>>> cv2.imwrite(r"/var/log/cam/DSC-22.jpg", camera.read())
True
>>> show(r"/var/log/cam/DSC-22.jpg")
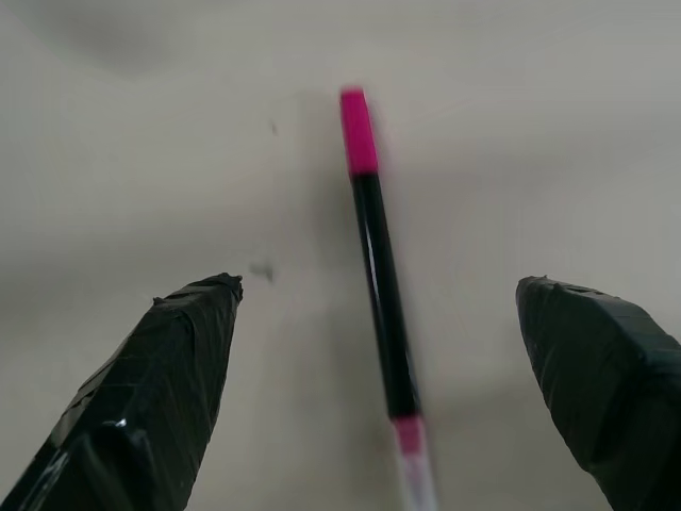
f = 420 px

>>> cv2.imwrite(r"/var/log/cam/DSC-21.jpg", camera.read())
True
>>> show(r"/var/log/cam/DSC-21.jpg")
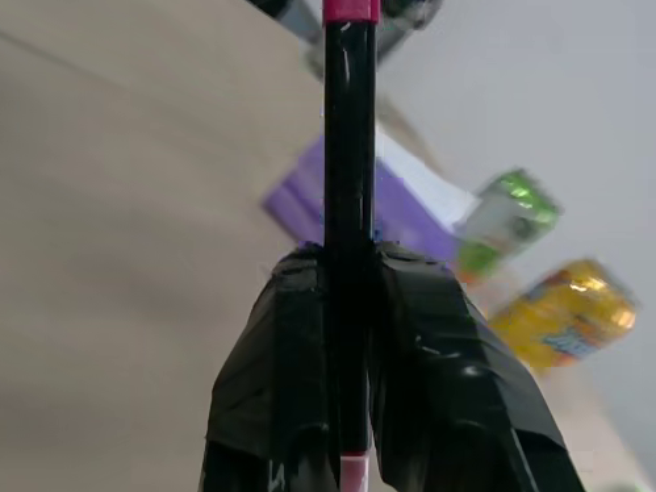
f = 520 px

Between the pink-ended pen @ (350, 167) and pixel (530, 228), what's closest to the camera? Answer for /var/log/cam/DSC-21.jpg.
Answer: The pink-ended pen @ (350, 167)
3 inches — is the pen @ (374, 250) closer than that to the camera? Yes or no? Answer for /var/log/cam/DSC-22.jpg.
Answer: No
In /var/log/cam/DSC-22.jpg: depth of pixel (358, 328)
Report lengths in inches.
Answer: 5.4 inches
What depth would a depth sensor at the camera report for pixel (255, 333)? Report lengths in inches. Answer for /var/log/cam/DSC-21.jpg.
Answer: 2.7 inches
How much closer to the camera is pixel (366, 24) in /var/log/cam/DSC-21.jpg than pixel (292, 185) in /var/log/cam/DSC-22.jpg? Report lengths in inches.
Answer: 2.4 inches
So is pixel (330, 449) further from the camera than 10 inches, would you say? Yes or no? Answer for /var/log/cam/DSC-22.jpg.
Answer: No
